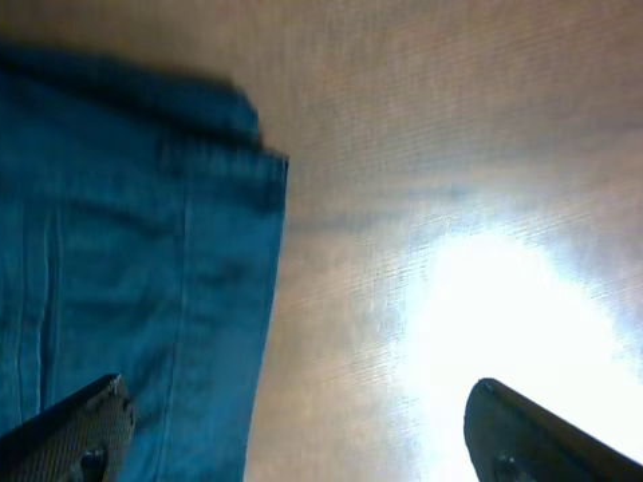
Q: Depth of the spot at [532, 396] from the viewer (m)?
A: 0.26 meters from the camera.
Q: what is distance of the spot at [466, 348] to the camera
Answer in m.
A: About 0.25 meters.
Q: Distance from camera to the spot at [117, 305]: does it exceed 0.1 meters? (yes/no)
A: Yes.
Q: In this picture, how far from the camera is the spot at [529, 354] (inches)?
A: 10 inches.
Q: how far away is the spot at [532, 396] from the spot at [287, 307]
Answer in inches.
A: ~6 inches
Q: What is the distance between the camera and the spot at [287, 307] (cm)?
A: About 23 centimeters from the camera.
